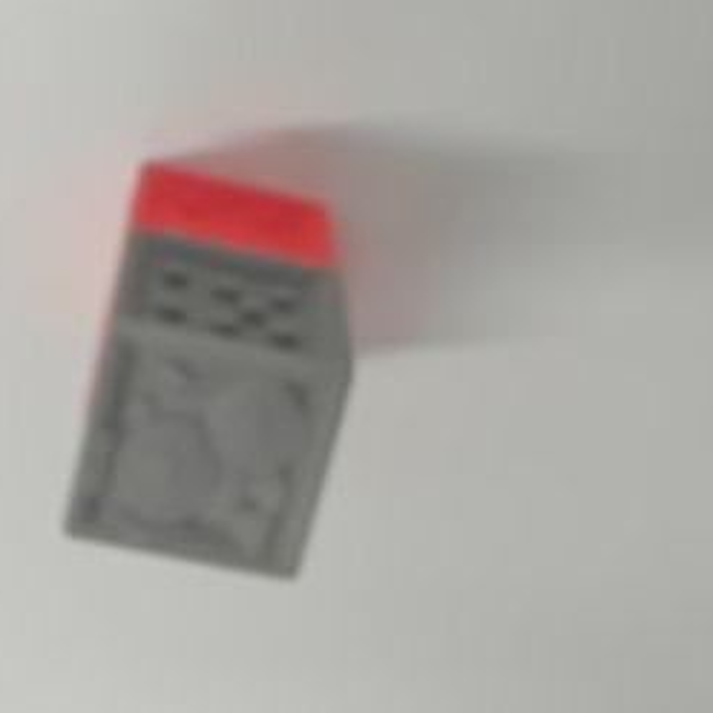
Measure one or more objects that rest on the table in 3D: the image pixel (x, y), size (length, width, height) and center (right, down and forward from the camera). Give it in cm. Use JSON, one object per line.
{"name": "gray and red box", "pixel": [222, 383], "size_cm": [5.3, 5.3, 10.7], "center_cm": [-3.5, -0.4, 36.3]}

